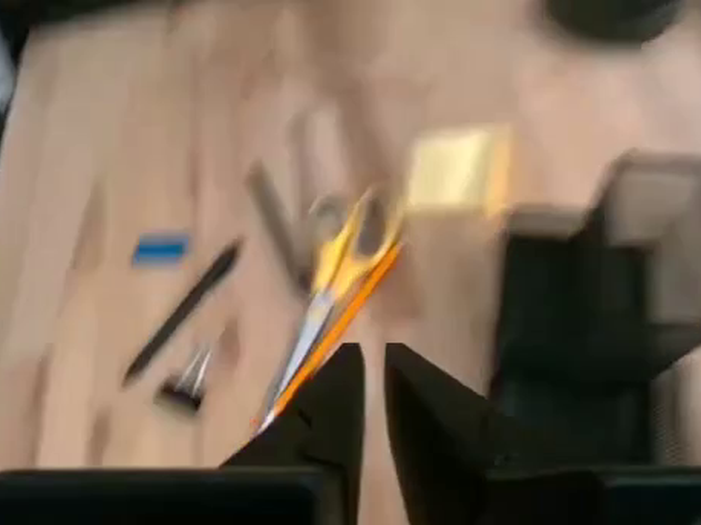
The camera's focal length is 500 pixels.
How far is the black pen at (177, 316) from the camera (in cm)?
39.4
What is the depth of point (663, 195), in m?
0.273
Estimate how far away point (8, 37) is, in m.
0.597
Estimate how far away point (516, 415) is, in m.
0.324
